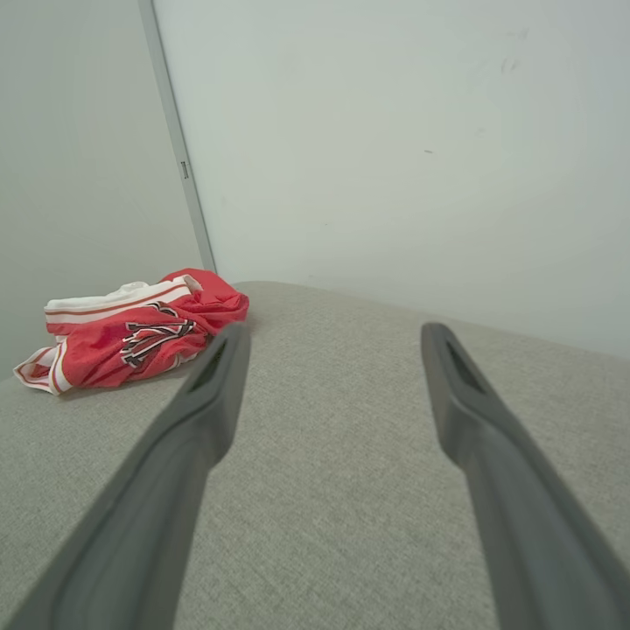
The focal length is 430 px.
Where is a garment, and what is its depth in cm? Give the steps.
Location: (129, 333)
Edges: (31, 355), (248, 305)
Size in the image = √((248 − 31)² + (355 − 305)²) = 223 px
Physical size ≈ 22.5 cm
Depth = focal length × physical size ÷ size in the image = 430 × 22.5 ÷ 223 = 43.4 cm
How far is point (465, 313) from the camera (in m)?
0.638
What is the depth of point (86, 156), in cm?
81.1
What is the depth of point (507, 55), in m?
0.483
